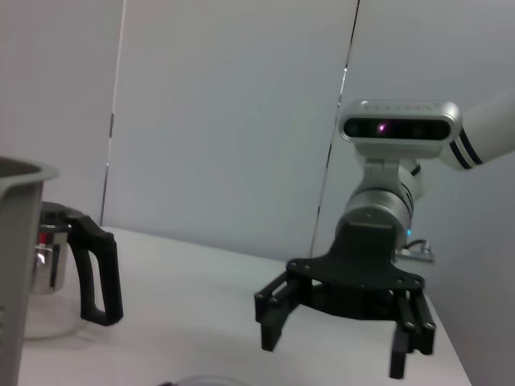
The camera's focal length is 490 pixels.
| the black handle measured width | 0.040 m |
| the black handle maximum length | 0.108 m |
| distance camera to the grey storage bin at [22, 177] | 0.257 m |
